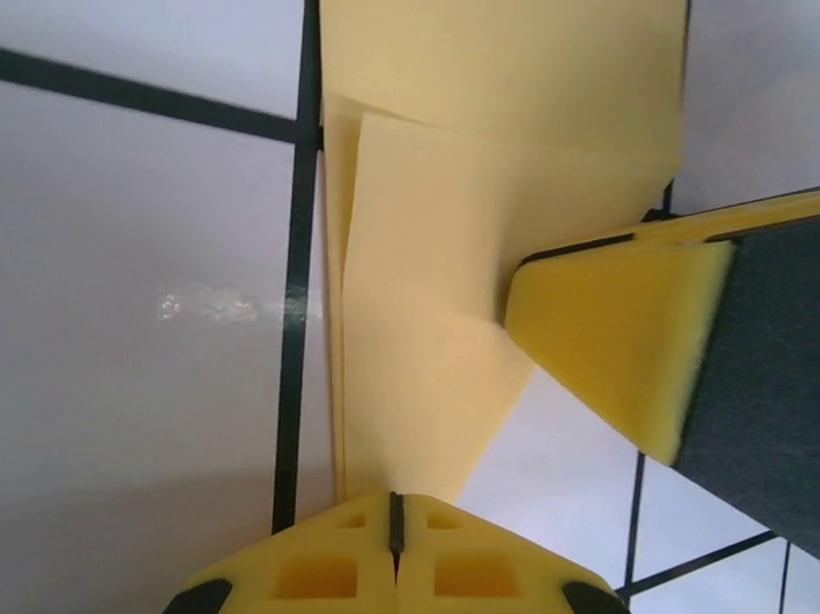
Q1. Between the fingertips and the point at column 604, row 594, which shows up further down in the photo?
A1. The point at column 604, row 594 is further down in the photo.

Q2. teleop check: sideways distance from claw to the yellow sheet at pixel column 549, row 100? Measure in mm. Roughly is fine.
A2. 32 millimeters to the right, more or less.

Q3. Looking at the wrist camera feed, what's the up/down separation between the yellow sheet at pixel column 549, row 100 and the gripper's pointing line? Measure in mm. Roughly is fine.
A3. Jog 65 millimeters up.

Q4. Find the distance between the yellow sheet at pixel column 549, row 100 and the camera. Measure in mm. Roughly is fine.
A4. Somewhere near 111 millimeters.

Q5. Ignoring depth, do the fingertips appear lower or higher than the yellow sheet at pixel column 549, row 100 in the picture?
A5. In the picture, the fingertips appear lower than the yellow sheet at pixel column 549, row 100.

